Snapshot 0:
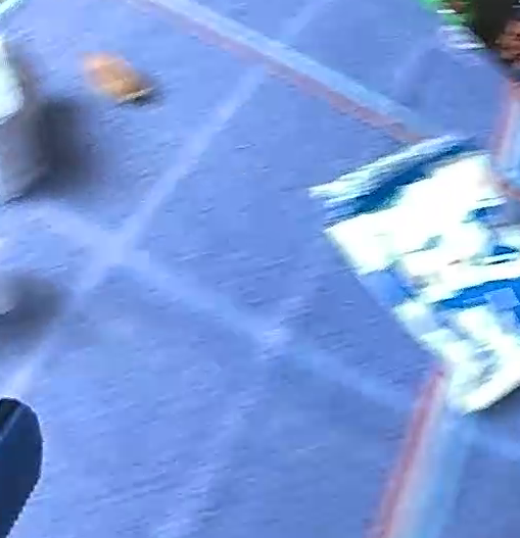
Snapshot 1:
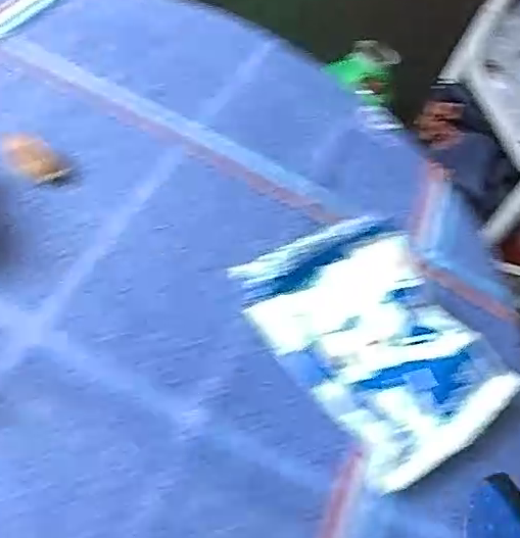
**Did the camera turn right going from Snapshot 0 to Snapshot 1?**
yes

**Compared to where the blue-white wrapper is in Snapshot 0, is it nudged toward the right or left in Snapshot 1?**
left

